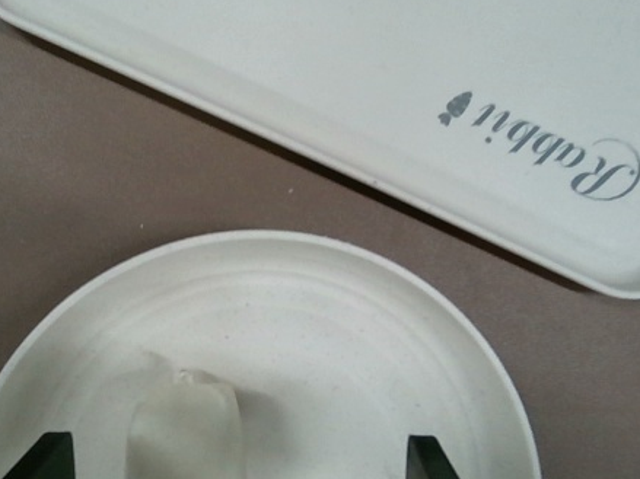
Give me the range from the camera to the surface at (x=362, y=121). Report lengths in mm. ~217 mm
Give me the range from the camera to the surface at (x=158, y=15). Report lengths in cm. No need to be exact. ~20 cm
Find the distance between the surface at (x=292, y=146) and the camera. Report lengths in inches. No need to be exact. ~8 in
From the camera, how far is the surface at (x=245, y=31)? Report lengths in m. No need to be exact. ~0.21 m
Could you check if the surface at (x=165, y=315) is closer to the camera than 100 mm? No
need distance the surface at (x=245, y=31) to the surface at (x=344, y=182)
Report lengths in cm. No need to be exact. ~7 cm
